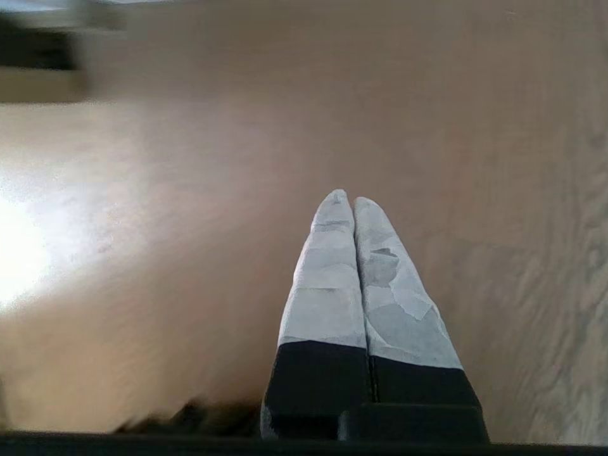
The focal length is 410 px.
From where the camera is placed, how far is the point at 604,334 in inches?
13.89

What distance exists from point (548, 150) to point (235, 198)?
0.345 metres

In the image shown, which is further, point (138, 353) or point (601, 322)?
point (138, 353)

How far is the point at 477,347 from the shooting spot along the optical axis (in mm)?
415

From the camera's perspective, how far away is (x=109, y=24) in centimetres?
52.4

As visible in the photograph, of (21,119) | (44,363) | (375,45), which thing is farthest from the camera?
(44,363)

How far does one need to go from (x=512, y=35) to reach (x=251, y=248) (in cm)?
36.2

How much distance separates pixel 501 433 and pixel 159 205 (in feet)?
1.697

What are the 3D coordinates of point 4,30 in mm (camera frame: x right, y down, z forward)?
(-387, -255, 528)

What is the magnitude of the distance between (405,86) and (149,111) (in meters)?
0.346

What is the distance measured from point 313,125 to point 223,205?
0.169 meters

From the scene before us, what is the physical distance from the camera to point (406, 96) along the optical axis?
15.10 inches

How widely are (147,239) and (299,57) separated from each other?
1.189 feet

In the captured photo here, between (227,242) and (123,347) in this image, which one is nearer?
(227,242)

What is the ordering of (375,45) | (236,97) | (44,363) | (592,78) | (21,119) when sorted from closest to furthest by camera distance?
(592,78) < (375,45) < (236,97) < (21,119) < (44,363)

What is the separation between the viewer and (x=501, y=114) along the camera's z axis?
1.143 ft

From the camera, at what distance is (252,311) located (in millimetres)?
559

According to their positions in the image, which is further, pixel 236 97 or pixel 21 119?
pixel 21 119

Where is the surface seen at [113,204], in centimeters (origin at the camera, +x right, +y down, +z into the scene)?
(-29.7, -3.7, 64.0)

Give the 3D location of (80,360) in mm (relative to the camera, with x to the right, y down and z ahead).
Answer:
(-454, 271, 830)

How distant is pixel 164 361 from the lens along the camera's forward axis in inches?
27.13

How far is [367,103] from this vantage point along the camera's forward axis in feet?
1.323

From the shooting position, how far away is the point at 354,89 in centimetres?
40.6
